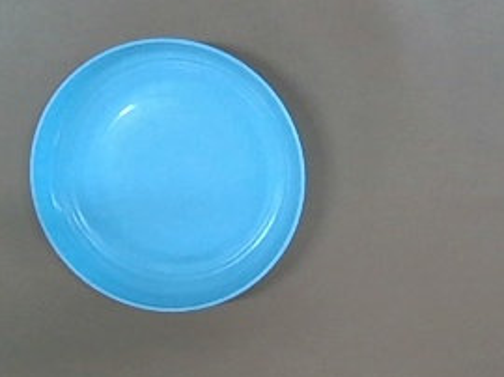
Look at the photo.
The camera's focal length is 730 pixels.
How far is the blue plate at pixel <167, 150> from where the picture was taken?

about 0.532 meters

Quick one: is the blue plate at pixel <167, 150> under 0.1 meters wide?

no

